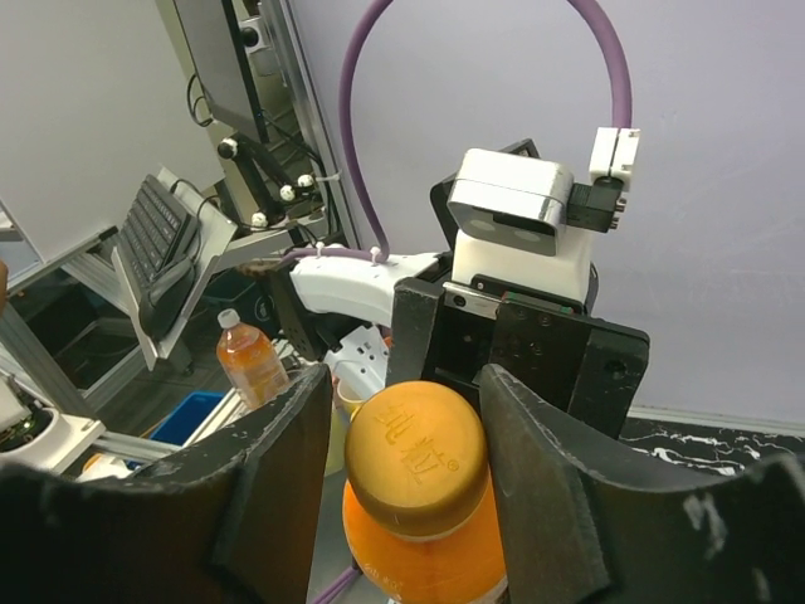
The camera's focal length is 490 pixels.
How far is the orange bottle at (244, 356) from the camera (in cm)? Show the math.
Actual size ≈ 8.8 cm
Edges: (223, 368), (271, 343)
Size in the image = √((271 - 223)² + (368 - 343)²) = 54 px
Distance from the camera = focal length × actual size / size in the image = 490 × 8.8 / 54 = 79.9 cm
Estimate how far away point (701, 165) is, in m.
0.558
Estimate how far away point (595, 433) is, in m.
0.087
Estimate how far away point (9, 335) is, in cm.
171.0
